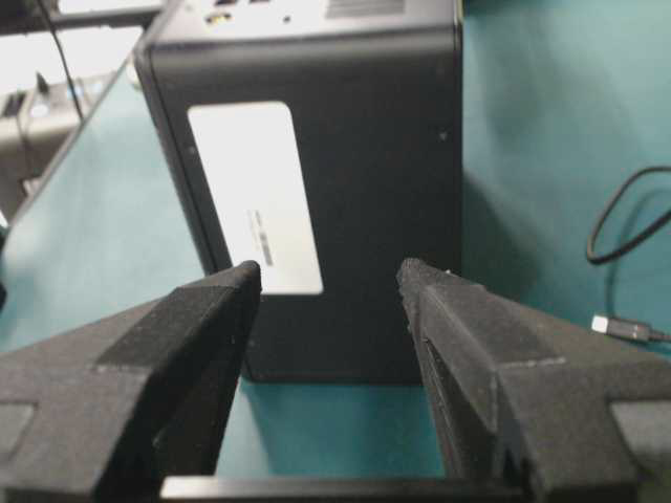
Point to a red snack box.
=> No red snack box in view, so I can't say.
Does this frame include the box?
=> yes
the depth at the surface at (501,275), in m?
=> The depth is 0.424 m.
